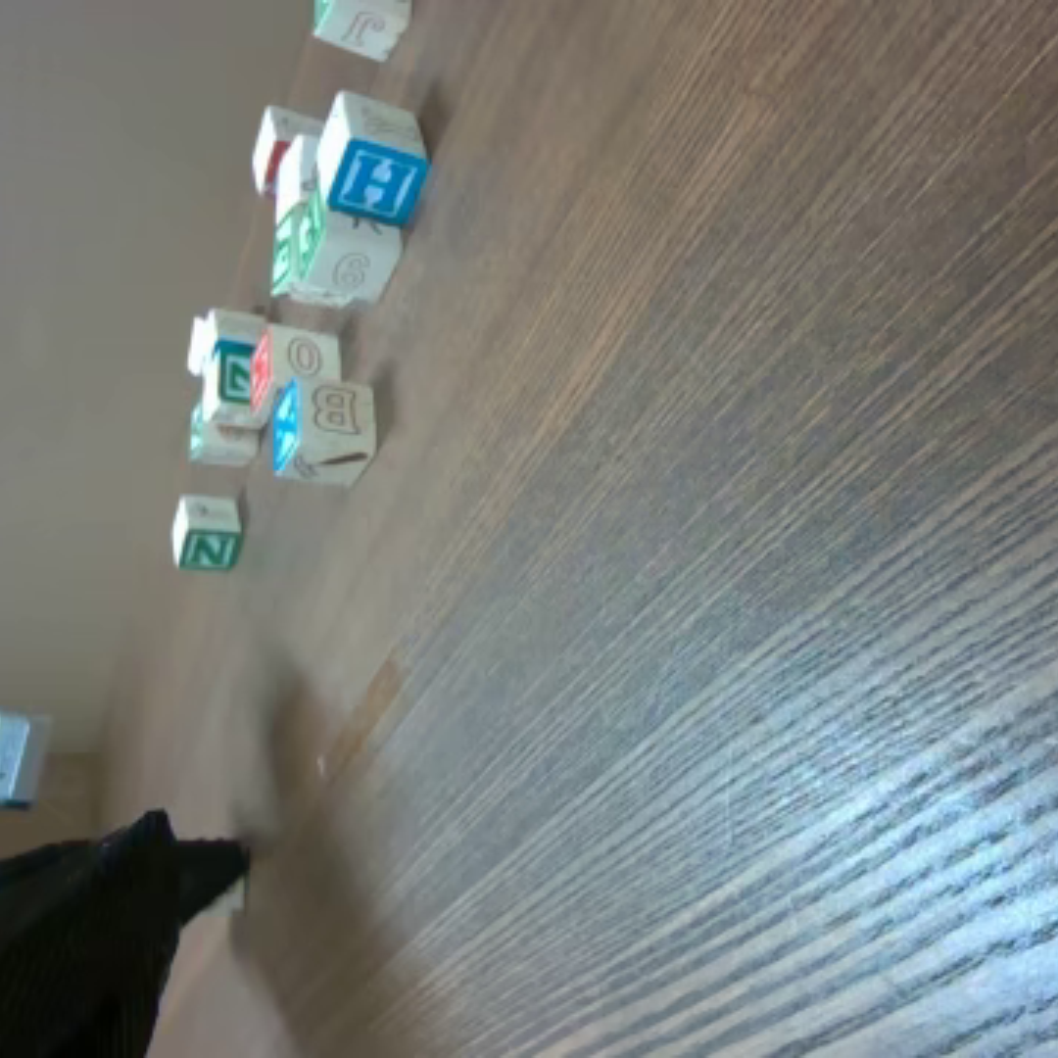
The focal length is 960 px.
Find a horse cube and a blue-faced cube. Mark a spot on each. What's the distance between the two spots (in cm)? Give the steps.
Horse cube: pixel (318, 430), depth ≈ 34.7 cm
Blue-faced cube: pixel (371, 151), depth ≈ 33.1 cm
Offset across the image ≈ 9.9 cm
Depth offset = 34.7 − 33.1 = 1.6 cm
Distance = √(offset across the image² + depth offset²) = √(9.9² + 1.6²) = 10.0 cm
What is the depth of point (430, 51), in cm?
35.2
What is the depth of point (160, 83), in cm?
51.4
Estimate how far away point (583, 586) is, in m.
0.23
